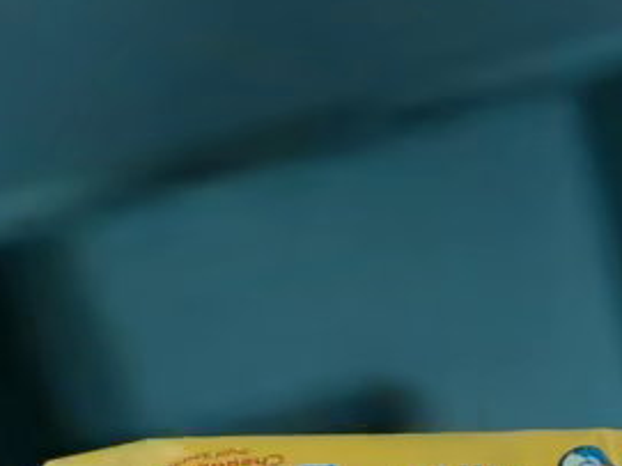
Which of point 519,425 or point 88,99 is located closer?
point 88,99

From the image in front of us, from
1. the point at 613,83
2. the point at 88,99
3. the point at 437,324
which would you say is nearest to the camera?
the point at 88,99

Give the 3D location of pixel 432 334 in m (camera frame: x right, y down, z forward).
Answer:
(0.041, 0.034, 0.248)

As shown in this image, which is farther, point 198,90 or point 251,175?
point 251,175

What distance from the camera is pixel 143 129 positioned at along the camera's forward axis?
0.163m

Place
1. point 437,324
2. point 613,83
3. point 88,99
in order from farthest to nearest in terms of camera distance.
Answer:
point 437,324 → point 613,83 → point 88,99

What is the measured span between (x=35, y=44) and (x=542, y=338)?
0.589 feet

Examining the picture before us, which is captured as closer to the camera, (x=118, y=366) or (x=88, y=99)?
(x=88, y=99)

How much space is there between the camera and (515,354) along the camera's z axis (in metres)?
0.251

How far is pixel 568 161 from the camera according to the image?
252mm

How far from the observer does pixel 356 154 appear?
9.67 inches

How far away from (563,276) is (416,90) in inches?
4.61

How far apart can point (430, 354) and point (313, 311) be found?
42 millimetres

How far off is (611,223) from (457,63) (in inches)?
4.34

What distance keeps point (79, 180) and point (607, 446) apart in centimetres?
12.0

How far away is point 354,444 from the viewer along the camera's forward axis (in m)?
0.076

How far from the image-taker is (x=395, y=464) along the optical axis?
2.84 inches

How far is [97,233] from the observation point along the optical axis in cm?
23.8

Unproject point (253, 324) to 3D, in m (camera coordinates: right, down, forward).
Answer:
(-0.018, 0.030, 0.243)

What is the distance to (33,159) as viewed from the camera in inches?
6.32

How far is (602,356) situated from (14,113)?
20.0cm

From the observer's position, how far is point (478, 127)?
9.82 inches

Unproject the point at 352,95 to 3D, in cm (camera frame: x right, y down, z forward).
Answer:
(0.9, -3.0, 16.5)
